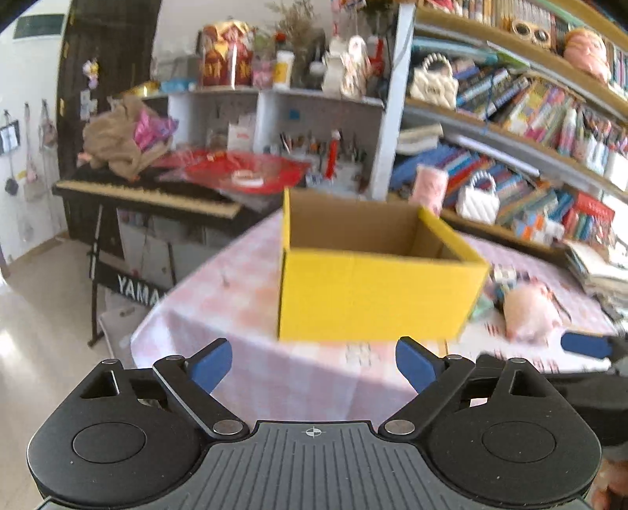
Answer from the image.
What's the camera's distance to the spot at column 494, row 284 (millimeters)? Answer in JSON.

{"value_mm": 515}

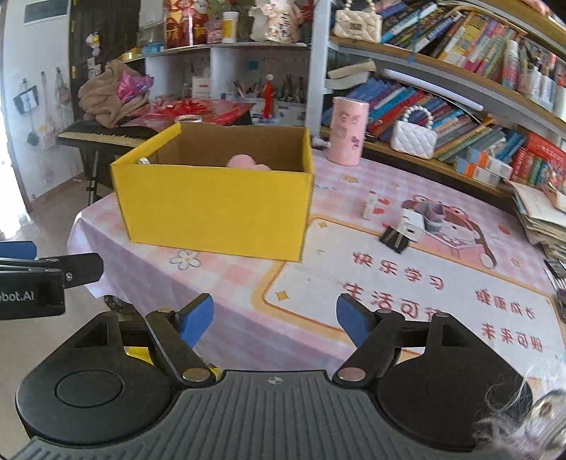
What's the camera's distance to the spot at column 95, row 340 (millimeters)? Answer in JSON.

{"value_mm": 68}

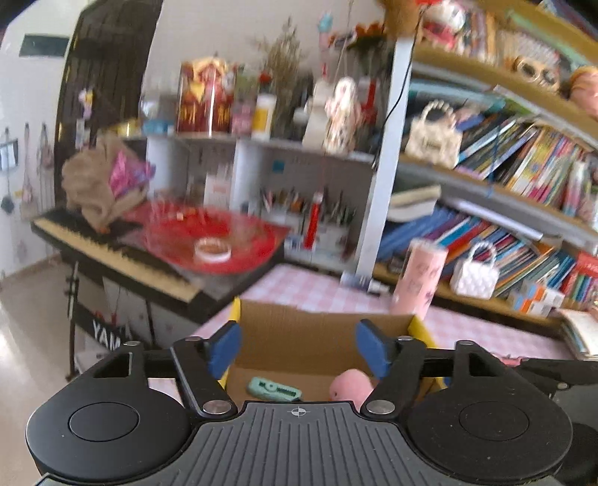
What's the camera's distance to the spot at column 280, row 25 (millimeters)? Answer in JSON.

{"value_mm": 744}

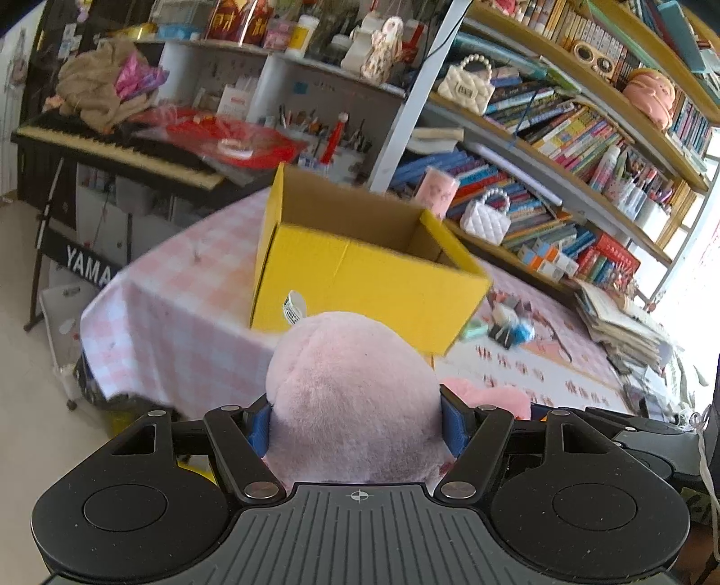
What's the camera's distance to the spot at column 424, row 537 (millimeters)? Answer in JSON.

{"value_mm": 47}

